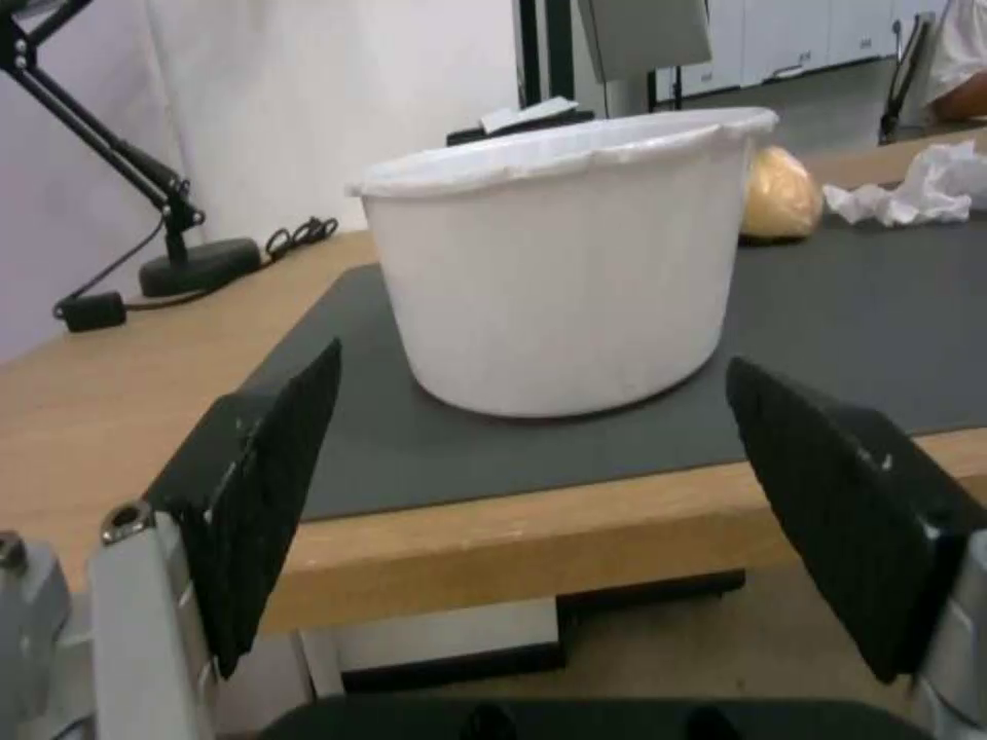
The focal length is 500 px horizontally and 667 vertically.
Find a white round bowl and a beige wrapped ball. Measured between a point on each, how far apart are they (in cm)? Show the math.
White round bowl: pixel (561, 256), depth ≈ 21.1 cm
Beige wrapped ball: pixel (779, 193), depth ≈ 40.1 cm
Offset across the image ≈ 21.3 cm
Depth offset = 40.1 − 21.1 = 19.0 cm
Total distance = √(offset across the image² + depth offset²) = √(21.3² + 19.0²) = 28.5 cm
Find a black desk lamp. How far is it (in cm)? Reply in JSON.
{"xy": [179, 214], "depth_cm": 62.4}
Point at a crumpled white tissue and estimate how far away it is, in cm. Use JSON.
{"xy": [916, 186], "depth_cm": 41.3}
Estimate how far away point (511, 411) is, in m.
0.247
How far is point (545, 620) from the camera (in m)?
1.108
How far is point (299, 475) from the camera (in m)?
0.106
